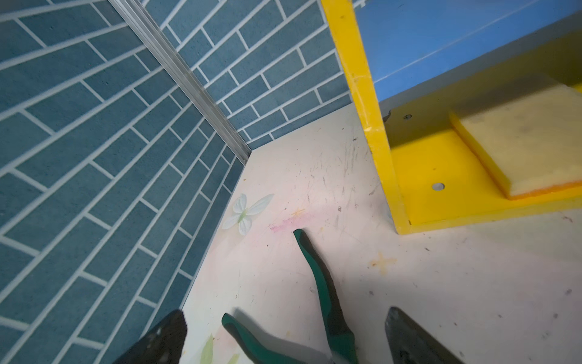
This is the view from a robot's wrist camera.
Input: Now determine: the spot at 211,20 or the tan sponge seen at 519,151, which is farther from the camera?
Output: I think the spot at 211,20.
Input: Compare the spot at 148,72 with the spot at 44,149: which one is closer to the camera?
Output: It looks like the spot at 44,149 is nearer.
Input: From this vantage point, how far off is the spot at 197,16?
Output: About 39.8 centimeters from the camera.
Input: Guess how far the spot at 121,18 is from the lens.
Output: About 39.5 centimeters.
